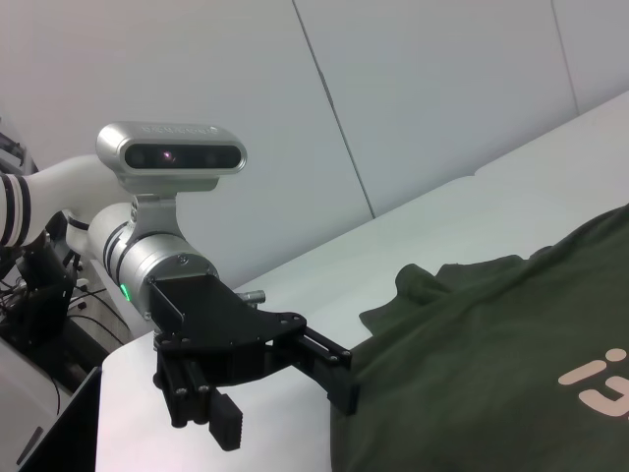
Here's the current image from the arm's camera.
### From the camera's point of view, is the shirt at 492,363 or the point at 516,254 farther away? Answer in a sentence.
Comparing how far the point at 516,254 and the shirt at 492,363 are from the camera, the farther is the point at 516,254.

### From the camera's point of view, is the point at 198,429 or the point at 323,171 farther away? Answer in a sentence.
Comparing how far the point at 323,171 and the point at 198,429 are from the camera, the farther is the point at 323,171.

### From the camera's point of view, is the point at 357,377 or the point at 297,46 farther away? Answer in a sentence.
Comparing how far the point at 297,46 and the point at 357,377 are from the camera, the farther is the point at 297,46.

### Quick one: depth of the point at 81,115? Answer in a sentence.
The distance from the camera to the point at 81,115 is 0.784 meters.

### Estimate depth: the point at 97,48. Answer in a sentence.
The camera's distance to the point at 97,48 comes out to 0.768 meters.

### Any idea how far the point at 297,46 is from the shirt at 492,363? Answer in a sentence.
The Euclidean distance from the point at 297,46 to the shirt at 492,363 measures 0.547 meters.

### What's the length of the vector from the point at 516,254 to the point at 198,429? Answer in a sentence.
Between the point at 516,254 and the point at 198,429, the distance is 0.365 meters.

